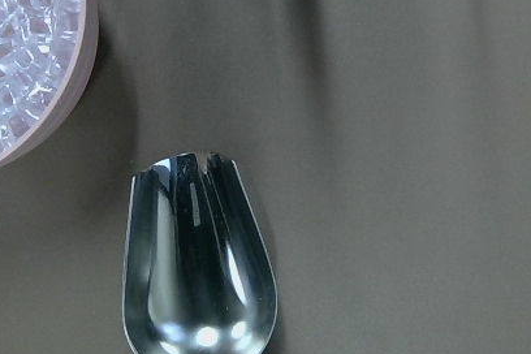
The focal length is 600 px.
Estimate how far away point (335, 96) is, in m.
0.410
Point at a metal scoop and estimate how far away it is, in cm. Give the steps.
Location: (199, 286)
Opposite edges: (122, 307), (276, 307)
Span in the image = 276 - 122 = 154 px
Actual span ≈ 9.7 cm
Depth = focal length · actual span / span in the image = 600 · 9.7 / 154 = 37.8 cm
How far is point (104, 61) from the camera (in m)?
0.428
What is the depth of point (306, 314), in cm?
40.2
